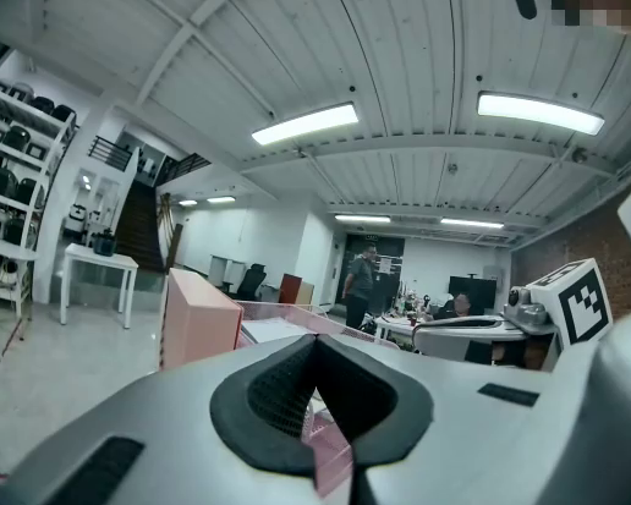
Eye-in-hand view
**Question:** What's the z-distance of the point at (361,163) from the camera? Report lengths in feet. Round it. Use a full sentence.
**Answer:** The range from the camera to the point at (361,163) is 8 feet.

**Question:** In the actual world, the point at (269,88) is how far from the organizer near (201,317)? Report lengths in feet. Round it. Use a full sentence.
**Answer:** A string stretched from the point at (269,88) to the organizer near (201,317) would measure 7 feet.

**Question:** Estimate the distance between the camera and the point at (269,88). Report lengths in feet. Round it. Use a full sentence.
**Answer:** The photo places the point at (269,88) at a depth of 5 feet.

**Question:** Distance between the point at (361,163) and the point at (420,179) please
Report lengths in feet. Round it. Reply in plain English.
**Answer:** Straight-line distance, the point at (361,163) to the point at (420,179): 3 feet.

